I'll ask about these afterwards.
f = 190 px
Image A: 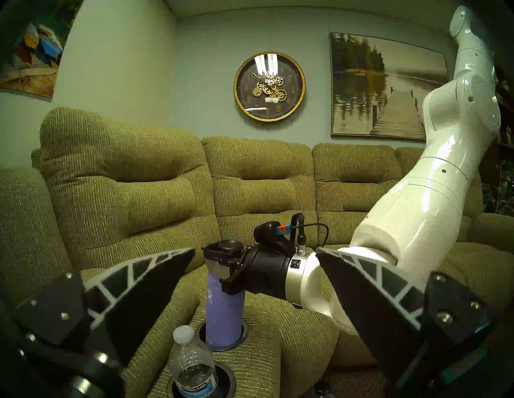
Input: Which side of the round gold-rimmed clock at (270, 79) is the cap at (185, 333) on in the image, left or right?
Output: left
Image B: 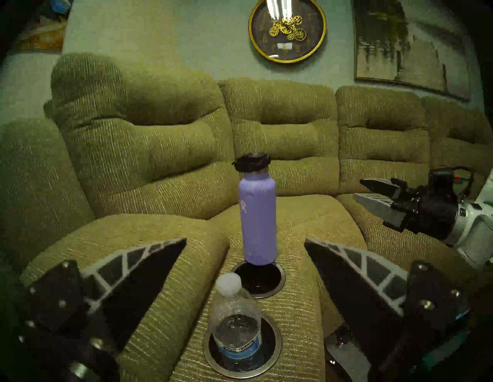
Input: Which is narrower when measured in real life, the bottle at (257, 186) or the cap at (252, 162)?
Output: cap
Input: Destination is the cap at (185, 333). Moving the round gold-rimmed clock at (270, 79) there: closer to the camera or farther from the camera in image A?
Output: closer
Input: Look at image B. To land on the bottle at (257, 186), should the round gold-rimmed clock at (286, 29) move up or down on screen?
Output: down
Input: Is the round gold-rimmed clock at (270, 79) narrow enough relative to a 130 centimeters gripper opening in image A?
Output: yes
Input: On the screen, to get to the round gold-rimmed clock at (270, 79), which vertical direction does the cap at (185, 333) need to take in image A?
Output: up
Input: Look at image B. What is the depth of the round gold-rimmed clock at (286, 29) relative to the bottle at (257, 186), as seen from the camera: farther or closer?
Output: farther
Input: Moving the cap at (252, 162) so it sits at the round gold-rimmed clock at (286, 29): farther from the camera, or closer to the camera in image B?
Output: farther
